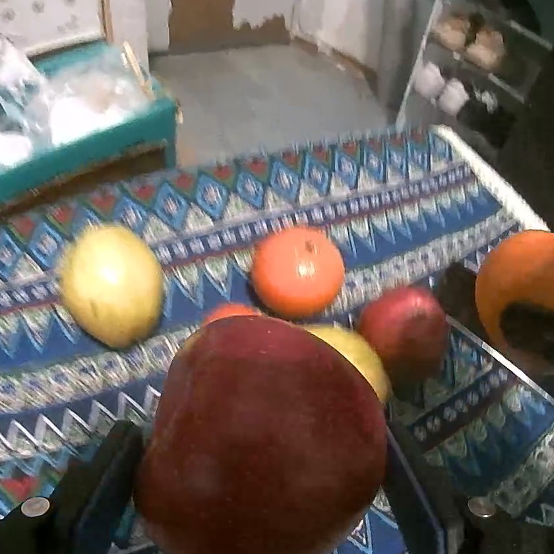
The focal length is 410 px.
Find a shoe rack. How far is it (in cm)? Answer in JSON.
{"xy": [487, 42], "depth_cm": 70.2}
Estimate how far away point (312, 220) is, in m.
0.353
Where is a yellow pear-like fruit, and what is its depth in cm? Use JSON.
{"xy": [109, 271], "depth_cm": 22.8}
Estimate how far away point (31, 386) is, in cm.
23.1
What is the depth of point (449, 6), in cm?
73.1
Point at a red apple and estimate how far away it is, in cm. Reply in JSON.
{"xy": [263, 465], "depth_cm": 7.7}
